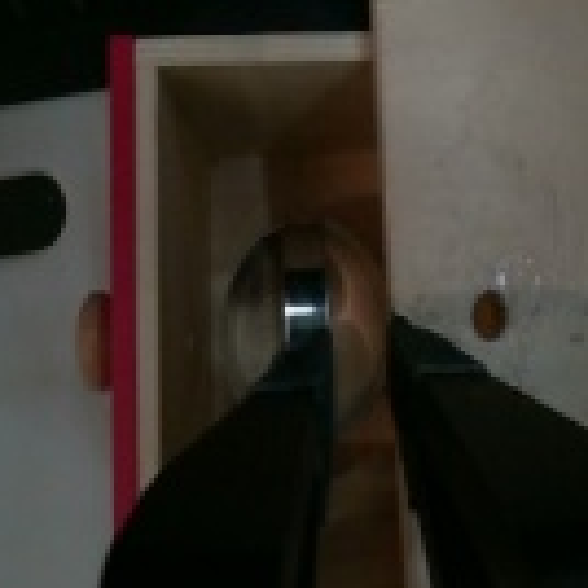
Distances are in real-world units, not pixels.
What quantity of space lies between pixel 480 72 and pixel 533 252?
0.113 ft

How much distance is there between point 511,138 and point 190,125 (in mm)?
105

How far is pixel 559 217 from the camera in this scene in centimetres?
15.7

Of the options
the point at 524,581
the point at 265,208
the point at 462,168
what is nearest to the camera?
the point at 524,581

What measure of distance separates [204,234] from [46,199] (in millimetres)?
68

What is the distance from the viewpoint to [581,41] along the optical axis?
16.1 cm

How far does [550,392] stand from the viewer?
0.153 meters

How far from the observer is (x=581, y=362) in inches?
6.05

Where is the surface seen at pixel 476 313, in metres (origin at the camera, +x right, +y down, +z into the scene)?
(0.042, 0.003, 0.155)

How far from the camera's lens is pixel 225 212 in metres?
0.255

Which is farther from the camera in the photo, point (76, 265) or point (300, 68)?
point (76, 265)

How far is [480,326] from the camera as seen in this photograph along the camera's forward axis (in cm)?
15.5

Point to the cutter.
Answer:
(291,291)

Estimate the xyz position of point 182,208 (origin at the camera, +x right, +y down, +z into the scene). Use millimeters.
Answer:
(-33, -19, 205)

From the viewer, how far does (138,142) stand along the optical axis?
177 millimetres

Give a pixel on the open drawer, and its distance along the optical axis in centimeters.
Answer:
(208, 142), 23.8 centimeters

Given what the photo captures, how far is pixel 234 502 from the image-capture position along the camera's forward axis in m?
0.083

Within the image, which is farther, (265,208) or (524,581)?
(265,208)

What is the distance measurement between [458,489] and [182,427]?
11.4cm
